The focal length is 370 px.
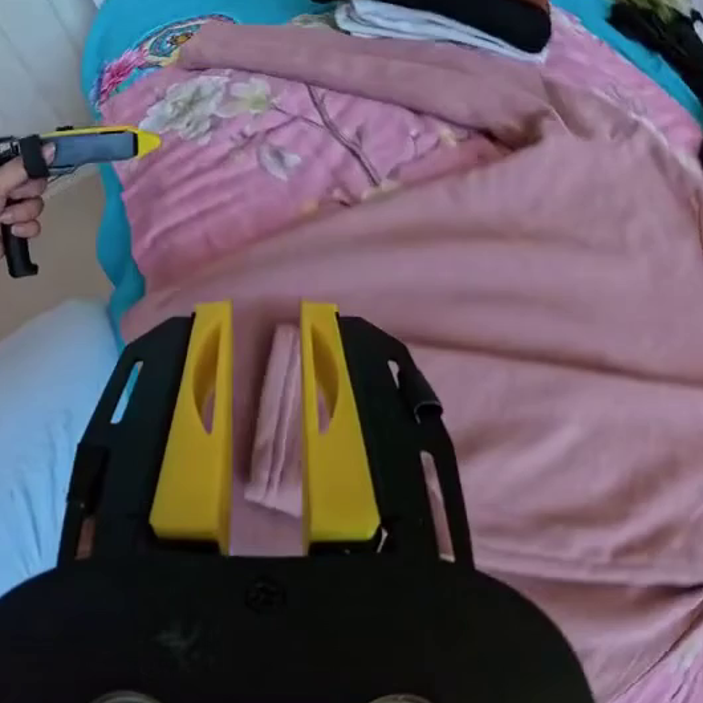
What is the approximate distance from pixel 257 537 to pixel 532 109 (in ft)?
1.531

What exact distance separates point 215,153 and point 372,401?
320 millimetres

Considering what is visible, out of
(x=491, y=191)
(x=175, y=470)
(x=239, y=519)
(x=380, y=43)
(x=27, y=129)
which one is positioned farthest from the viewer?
(x=27, y=129)

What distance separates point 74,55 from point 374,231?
1043 mm

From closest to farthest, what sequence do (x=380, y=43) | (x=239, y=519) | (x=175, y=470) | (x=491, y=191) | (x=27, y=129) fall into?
1. (x=175, y=470)
2. (x=239, y=519)
3. (x=491, y=191)
4. (x=380, y=43)
5. (x=27, y=129)

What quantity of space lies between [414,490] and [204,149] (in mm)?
354

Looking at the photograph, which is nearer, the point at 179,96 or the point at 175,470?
the point at 175,470

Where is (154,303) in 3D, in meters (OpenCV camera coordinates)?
(-0.145, -0.034, 0.249)

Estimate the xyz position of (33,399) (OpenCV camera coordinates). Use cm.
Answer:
(-24.0, 4.6, 21.9)

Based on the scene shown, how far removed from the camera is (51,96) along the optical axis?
643mm

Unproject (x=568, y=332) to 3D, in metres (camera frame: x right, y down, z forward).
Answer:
(0.165, -0.010, 0.264)

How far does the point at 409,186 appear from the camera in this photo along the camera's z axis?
0.943 ft

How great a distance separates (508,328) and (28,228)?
0.361 meters

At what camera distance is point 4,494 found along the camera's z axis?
189 millimetres

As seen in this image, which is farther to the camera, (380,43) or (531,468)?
(380,43)

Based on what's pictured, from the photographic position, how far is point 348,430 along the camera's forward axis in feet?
0.265

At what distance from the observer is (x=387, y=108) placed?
32.4 cm

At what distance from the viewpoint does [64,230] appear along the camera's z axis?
890mm

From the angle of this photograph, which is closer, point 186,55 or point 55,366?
point 55,366

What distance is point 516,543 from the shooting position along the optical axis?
224 mm

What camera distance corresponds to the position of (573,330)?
26.6 cm

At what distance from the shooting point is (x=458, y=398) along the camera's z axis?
241mm

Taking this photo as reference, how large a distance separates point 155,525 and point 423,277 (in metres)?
0.235
